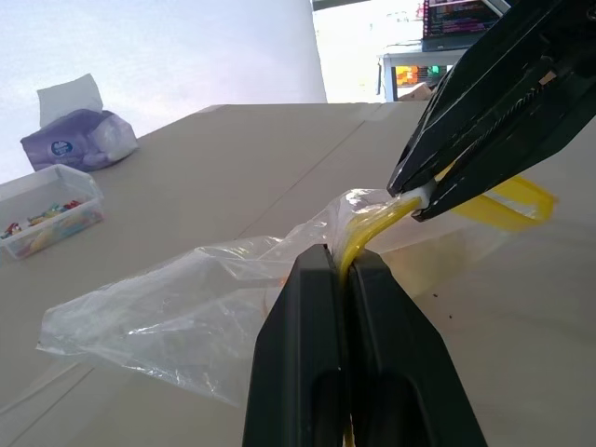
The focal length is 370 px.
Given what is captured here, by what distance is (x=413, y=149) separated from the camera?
96 mm

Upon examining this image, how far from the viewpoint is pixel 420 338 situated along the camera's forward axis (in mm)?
63

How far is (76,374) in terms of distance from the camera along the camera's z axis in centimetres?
23.6

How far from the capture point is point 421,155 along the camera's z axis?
0.095m

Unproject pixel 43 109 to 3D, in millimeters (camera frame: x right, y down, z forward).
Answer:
(-429, -198, 612)

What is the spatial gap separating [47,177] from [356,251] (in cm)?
52.7

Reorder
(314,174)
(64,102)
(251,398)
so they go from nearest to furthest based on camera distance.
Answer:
(251,398), (314,174), (64,102)

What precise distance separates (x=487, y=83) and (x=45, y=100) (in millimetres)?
723

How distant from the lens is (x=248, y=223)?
0.361 meters

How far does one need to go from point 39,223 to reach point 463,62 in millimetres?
451

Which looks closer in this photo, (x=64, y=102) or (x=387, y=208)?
(x=387, y=208)

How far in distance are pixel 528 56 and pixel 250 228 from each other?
0.284m

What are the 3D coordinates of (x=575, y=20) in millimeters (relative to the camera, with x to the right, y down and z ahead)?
(67, -50, 88)

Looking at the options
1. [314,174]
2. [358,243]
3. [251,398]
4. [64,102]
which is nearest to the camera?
[251,398]

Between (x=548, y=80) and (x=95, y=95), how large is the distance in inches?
26.05

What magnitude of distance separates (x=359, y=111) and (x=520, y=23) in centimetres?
54.8

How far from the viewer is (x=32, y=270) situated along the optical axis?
1.184 ft

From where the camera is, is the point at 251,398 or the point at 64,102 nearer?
the point at 251,398

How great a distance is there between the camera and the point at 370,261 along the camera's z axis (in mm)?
80

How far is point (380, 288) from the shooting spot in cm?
7.1

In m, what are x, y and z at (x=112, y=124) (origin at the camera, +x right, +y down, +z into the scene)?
(-0.315, -0.173, 0.618)

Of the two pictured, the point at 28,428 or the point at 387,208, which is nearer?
the point at 387,208

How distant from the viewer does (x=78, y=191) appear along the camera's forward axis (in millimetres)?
465
